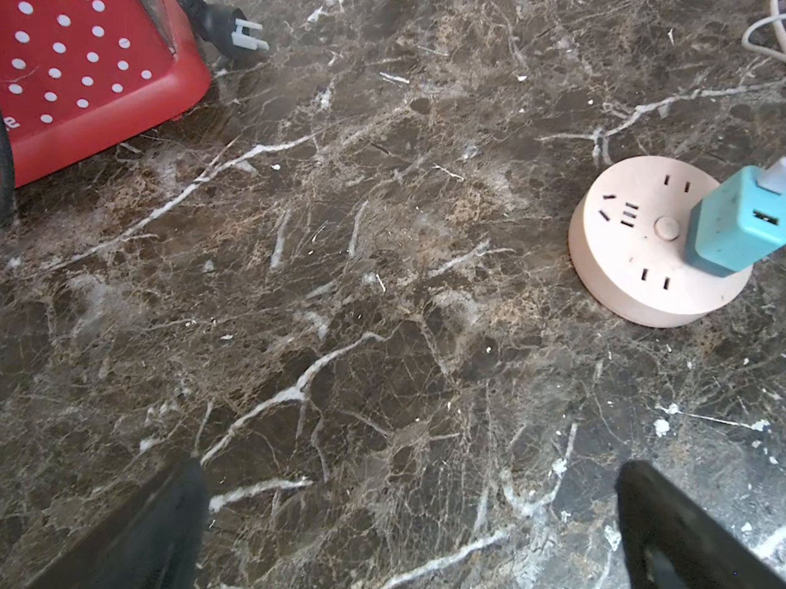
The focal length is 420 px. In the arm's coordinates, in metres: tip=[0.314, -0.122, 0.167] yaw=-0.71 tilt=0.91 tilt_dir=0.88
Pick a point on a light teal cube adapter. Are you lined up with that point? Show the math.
Light teal cube adapter: pixel (742, 216)
Where the gripper would land if lowered straight down: (418, 465)
Offset right in the picture ≈ 0.165 m
Offset up in the picture ≈ 0.105 m
Picture right, in the arm's axes = (cos(yaw), sin(yaw)) = (cos(-0.71), sin(-0.71)) = (0.758, -0.652)
Picture up, in the arm's axes = (-sin(yaw), cos(yaw)) = (0.652, 0.758)
Move = offset right × picture right + offset up × picture up = 0.165 × (0.758, -0.652) + 0.105 × (0.652, 0.758) = (0.194, -0.028) m
Goal = tip + move = (0.314, -0.122) + (0.194, -0.028) = (0.508, -0.150) m
Length of the move = √(0.194² + (-0.028)²) = 0.196 m
Lined up (within 0.02 m)? 0.196 ≥ 0.02, so no
